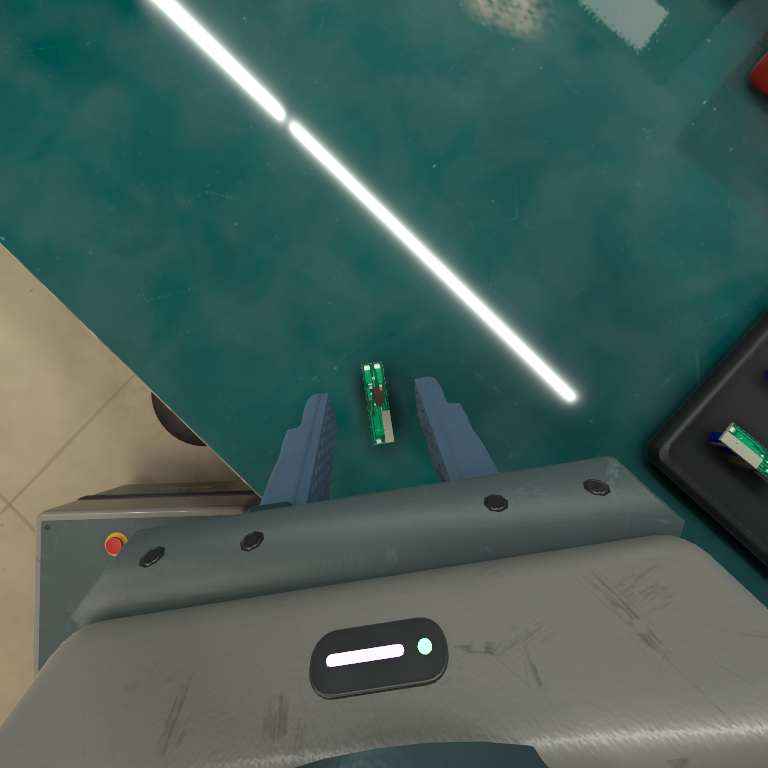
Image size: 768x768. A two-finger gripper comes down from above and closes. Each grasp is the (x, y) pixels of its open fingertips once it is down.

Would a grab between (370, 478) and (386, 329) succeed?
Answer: Yes

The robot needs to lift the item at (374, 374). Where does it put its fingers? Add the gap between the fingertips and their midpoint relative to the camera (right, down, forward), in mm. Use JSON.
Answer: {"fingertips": [[349, 407], [407, 398]], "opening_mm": 34, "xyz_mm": [-3, 11, 193]}

